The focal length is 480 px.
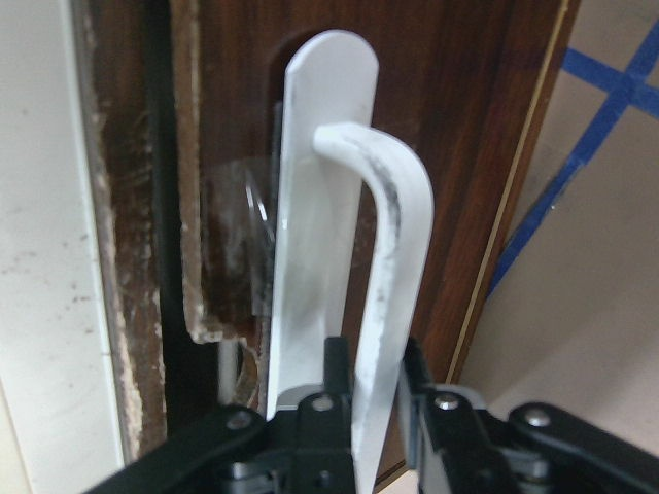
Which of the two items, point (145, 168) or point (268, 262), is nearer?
point (145, 168)

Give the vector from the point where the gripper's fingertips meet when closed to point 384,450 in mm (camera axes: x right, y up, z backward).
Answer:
(17, -85, -132)

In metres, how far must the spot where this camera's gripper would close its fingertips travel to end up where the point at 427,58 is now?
0.104

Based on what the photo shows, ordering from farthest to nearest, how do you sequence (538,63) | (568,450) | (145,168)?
(538,63) > (145,168) > (568,450)

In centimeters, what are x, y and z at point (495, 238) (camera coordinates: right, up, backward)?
(8.5, 0.4, -25.8)

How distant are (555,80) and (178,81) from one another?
183 millimetres

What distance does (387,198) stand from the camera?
0.371 feet

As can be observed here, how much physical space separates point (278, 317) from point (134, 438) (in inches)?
2.43

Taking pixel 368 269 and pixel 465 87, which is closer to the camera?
pixel 368 269

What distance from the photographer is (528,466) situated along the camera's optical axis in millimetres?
100

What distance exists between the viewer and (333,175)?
13.6 cm

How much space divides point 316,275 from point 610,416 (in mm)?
193

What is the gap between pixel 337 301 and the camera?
15.7cm

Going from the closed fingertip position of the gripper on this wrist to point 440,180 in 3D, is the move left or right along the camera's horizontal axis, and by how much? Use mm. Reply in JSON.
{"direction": "right", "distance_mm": 31}

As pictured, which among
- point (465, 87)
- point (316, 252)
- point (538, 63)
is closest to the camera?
point (316, 252)

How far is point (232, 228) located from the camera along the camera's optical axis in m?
0.132

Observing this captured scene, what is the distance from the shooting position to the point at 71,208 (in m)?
0.115

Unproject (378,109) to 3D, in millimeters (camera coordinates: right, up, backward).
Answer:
(13, 44, -157)

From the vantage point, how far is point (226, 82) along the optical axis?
11.5 cm

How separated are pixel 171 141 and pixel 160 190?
0.013m

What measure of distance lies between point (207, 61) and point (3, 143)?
4.7 centimetres

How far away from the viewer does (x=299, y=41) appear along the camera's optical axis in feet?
0.403

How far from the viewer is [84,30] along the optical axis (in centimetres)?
9.7

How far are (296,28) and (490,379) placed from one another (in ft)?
0.811

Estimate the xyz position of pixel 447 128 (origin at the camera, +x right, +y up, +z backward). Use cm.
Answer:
(4.3, 4.6, -18.9)

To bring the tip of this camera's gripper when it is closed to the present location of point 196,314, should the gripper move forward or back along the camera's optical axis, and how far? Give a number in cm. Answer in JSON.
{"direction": "back", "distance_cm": 2.2}

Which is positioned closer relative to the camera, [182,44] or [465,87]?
[182,44]
